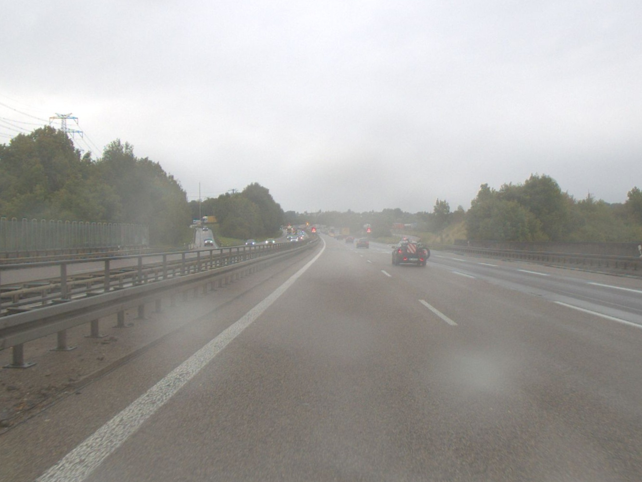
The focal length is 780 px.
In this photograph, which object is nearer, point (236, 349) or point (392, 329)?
point (236, 349)

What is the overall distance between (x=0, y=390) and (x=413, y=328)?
7821 mm

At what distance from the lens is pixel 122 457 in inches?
221

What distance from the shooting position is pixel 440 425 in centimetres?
655

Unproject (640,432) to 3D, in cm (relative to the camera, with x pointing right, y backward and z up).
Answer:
(269, -641, -153)

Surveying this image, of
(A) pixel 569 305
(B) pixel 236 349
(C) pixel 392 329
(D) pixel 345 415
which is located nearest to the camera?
(D) pixel 345 415

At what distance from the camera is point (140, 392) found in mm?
7940

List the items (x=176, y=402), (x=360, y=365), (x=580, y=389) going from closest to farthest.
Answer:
(x=176, y=402) → (x=580, y=389) → (x=360, y=365)

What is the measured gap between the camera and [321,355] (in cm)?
1069

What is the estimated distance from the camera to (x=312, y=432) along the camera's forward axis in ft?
21.1

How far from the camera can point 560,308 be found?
18.8 meters

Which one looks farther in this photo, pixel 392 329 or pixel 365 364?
pixel 392 329

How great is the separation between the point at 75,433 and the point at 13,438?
467 millimetres

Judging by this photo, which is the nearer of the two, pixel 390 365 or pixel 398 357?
pixel 390 365

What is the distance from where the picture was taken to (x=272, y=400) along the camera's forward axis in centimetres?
766

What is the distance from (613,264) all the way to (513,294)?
2278cm

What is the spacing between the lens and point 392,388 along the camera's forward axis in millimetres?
8274

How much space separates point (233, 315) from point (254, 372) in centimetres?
713

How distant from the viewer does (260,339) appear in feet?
40.2

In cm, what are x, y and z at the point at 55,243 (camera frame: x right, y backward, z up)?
(-2353, -7002, -19)

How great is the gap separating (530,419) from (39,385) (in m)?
4.85

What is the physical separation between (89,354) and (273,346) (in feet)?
9.00

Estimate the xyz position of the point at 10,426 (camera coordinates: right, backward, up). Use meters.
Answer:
(-2.49, -6.37, -1.42)
